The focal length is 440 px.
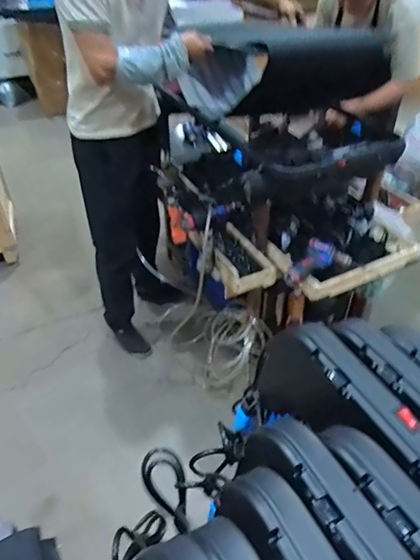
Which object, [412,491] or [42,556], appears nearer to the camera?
[412,491]

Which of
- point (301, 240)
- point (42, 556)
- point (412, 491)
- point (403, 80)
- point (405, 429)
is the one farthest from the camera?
point (403, 80)

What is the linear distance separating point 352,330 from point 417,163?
2386 millimetres

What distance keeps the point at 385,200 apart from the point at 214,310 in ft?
2.503

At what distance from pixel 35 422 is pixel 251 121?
157.3cm

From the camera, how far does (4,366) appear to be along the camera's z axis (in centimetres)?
183.1

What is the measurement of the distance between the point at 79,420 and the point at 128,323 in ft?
1.429

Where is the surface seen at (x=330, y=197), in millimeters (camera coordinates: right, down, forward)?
(438, -298, 1590)

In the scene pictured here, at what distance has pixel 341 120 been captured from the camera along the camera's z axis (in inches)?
68.35

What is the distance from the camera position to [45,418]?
1.697 meters

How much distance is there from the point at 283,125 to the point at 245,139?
0.651ft

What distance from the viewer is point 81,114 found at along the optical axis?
1366 mm

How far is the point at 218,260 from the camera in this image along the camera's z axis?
4.599 feet

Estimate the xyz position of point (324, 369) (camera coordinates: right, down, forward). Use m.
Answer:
(0.137, 0.107, 0.524)

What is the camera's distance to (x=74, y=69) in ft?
4.574

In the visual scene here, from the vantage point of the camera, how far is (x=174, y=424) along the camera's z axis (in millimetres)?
1684

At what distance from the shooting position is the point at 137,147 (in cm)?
149.4

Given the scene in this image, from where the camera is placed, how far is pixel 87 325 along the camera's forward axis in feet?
6.403

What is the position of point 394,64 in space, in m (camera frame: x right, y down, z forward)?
(0.704, -0.826, 1.678)

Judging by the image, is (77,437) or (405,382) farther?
(77,437)

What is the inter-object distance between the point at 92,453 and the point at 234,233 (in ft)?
3.188

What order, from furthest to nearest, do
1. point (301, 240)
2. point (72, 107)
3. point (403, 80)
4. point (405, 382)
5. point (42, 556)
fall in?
1. point (403, 80)
2. point (301, 240)
3. point (72, 107)
4. point (42, 556)
5. point (405, 382)

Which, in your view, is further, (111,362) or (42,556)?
(111,362)
